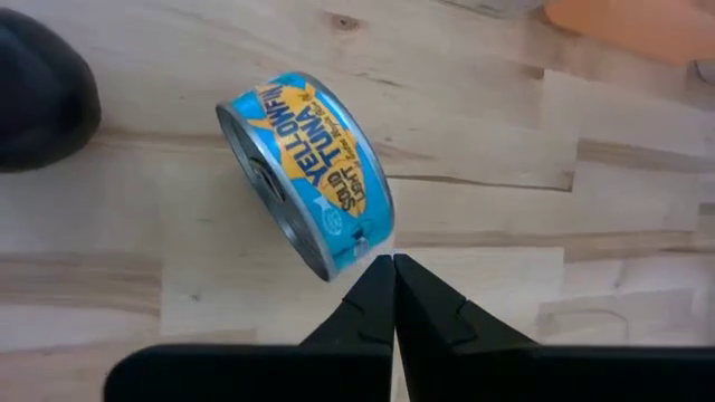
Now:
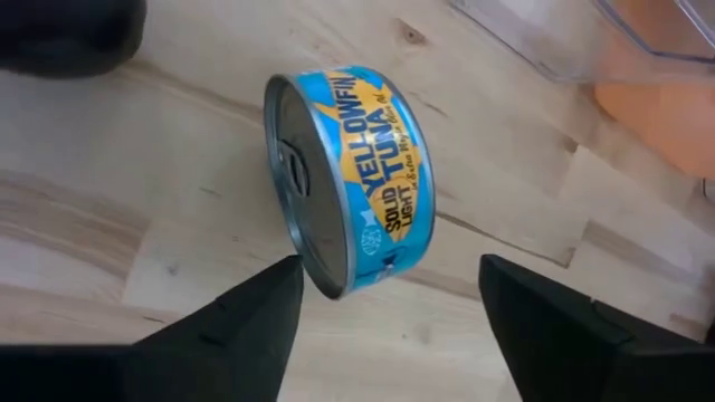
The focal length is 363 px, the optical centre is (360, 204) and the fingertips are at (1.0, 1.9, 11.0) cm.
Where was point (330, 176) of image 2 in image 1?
[277, 179]
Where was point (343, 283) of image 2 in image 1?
[326, 265]
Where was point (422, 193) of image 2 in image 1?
[366, 168]
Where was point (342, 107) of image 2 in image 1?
[272, 116]
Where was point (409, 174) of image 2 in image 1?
[348, 156]
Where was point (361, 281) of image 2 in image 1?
[341, 260]
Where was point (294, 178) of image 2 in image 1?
[270, 187]
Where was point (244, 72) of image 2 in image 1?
[199, 108]
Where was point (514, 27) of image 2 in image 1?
out of view
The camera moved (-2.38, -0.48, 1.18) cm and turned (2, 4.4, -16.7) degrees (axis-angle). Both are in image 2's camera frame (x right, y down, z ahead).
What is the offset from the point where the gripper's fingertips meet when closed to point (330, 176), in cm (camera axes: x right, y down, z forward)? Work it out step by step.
In image 1: (277, 179)
Lens distortion: small
Corrected for the turn = (277, 179) rotated by (-2, -4.4, 16.7) degrees = (257, 164)
Disparity in x = 257 - 330 = -73 px
Pixels from centre = 257 - 360 = -103 px
Depth = (focal length * move right - pixels from centre * move ahead) / disparity = (363 * (-2.38) - (-103) * 1.18) / (-73) = (-863.94 - (-121.54)) / (-73) = -742.4 / (-73) = 10.2 cm
Right of the camera = (x - centre x) * depth / focal length = (330 - 360) * 10.2 / 363 = -0.8 cm
Down from the camera = (y - centre y) * depth / focal length = (176 - 204) * 10.2 / 363 = -0.8 cm
Offset = (right, down, depth) - fingertips = (-0.8, -0.8, 10.2) - (1.0, 1.9, 11.0) = (-1.8, -2.7, -0.8) cm
If I closed now, would that point be between the fingertips? no
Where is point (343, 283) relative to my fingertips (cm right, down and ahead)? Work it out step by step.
In image 1: (326, 265)
Lens distortion: small
Corrected for the turn = (326, 265) rotated by (-2, -4.4, 16.7) degrees = (279, 262)
Disparity in x = 279 - 343 = -64 px
Pixels from centre = 279 - 360 = -81 px
Depth = (focal length * move right - pixels from centre * move ahead) / disparity = (363 * (-2.38) - (-81) * 1.18) / (-64) = (-863.94 - (-95.58)) / (-64) = -768.36 / (-64) = 12.0 cm
Right of the camera = (x - centre x) * depth / focal length = (343 - 360) * 12.0 / 363 = -0.6 cm
Down from the camera = (y - centre y) * depth / focal length = (283 - 204) * 12.0 / 363 = 2.6 cm
Offset = (right, down, depth) - fingertips = (-0.6, 2.6, 12.0) - (1.0, 1.9, 11.0) = (-1.6, 0.7, 1.0) cm
If I closed now, would that point be between the fingertips? maybe
